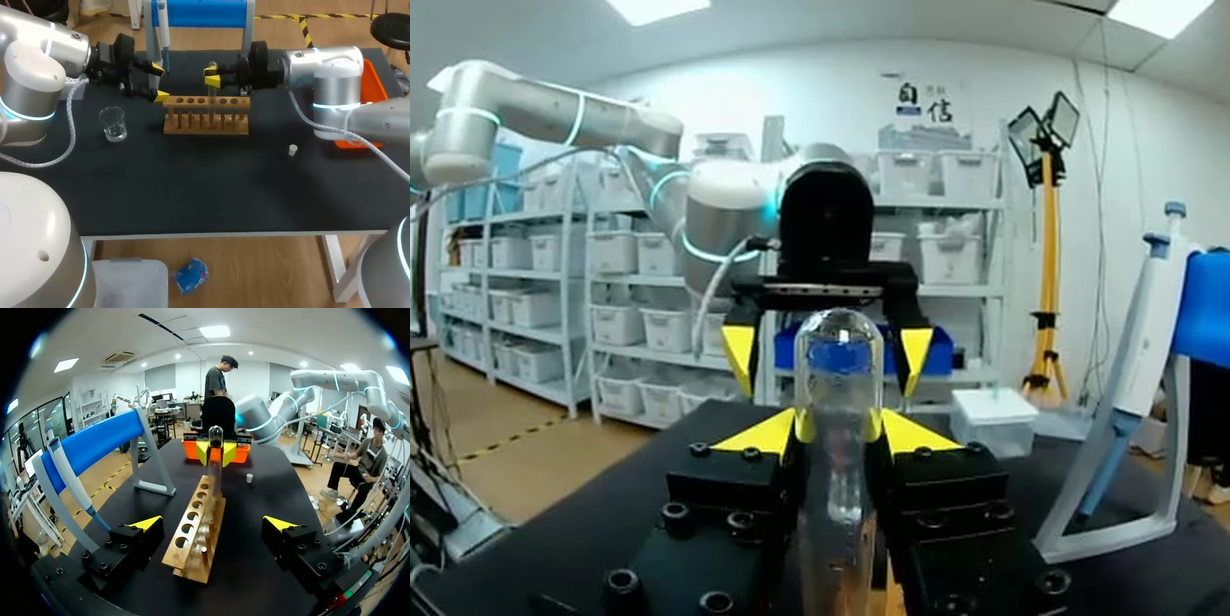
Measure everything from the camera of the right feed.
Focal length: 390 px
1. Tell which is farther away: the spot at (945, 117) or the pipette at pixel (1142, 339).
I think the spot at (945, 117).
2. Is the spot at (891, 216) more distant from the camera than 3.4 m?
no
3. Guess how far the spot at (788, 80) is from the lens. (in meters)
2.31 m or so.
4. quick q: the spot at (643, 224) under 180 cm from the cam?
no
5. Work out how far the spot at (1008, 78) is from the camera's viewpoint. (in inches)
Maybe 81 in.
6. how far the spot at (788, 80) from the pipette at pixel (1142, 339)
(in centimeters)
It's about 268 cm.
